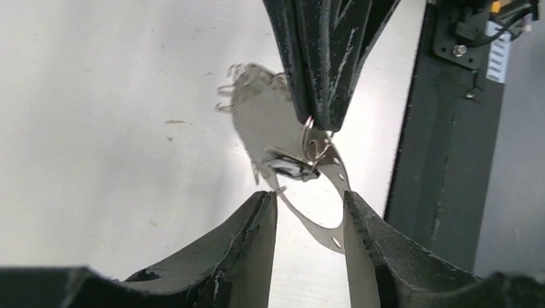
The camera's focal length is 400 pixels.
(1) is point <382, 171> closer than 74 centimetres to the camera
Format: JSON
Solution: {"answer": true}
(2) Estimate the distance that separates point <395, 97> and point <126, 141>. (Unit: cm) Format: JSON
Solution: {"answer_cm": 28.1}
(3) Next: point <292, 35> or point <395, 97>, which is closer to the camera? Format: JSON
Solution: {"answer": "point <292, 35>"}
